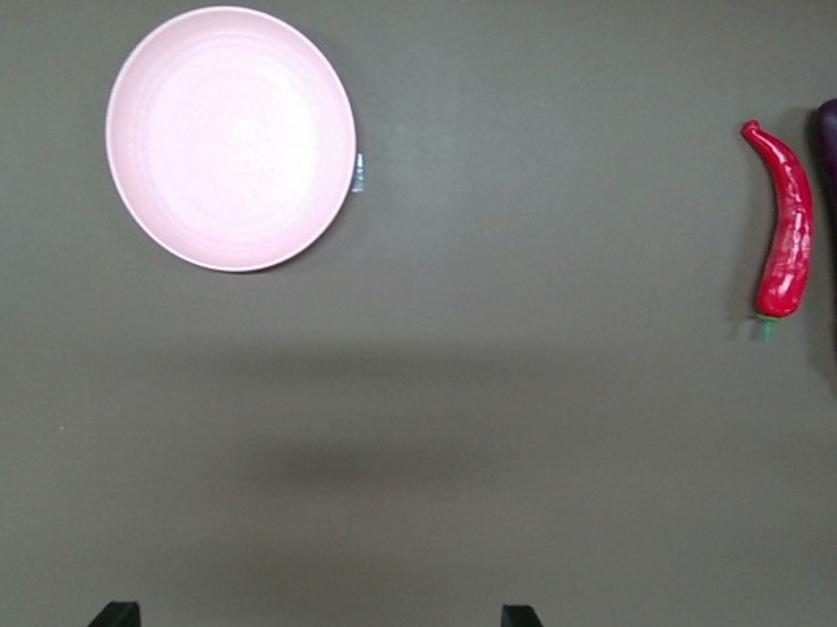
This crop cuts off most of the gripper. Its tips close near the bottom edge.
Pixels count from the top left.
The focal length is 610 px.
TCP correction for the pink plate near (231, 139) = Left 10 cm; up 23 cm
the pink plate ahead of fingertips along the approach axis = 36 cm
